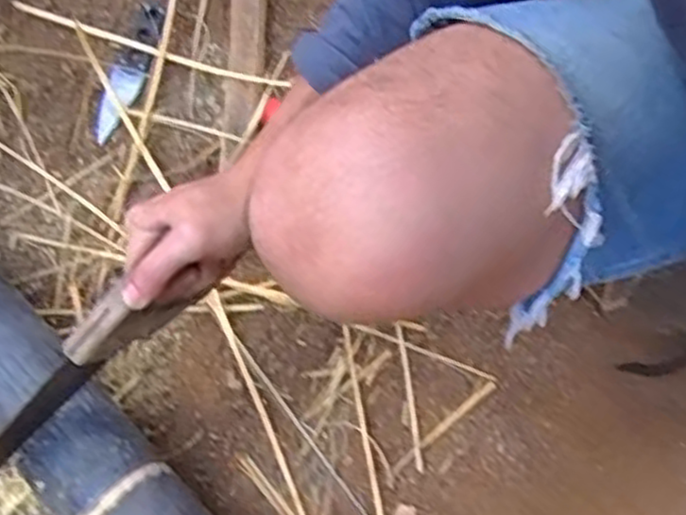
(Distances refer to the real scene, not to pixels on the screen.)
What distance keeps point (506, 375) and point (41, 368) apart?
379 millimetres

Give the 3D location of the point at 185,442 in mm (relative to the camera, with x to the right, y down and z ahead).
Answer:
(-129, 151, 613)

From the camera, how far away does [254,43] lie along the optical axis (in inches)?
28.73

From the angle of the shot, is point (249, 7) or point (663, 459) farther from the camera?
point (249, 7)

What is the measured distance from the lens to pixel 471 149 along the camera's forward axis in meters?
0.310

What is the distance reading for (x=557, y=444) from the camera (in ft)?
2.085

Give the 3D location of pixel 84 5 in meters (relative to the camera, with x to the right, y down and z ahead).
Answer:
(-0.267, -0.261, 0.749)

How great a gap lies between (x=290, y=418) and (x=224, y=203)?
22.2 cm

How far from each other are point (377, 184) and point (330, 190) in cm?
2.0

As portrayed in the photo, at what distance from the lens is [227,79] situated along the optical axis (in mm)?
717

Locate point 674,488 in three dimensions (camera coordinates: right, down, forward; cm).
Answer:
(27.1, 18.8, 62.6)

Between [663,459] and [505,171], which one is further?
[663,459]

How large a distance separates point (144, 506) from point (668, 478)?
0.420 meters

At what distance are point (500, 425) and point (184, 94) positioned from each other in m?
0.425

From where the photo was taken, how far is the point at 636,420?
25.47 inches

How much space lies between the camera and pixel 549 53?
0.337 m

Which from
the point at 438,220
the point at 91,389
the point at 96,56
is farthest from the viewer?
the point at 96,56

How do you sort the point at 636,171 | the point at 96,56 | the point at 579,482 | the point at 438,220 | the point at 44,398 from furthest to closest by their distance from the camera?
the point at 96,56
the point at 579,482
the point at 44,398
the point at 636,171
the point at 438,220

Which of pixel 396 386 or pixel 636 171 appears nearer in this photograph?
pixel 636 171

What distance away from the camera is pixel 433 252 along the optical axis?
305 mm

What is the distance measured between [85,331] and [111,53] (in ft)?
1.127

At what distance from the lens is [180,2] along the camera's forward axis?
74.2 cm

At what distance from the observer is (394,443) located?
0.620 metres
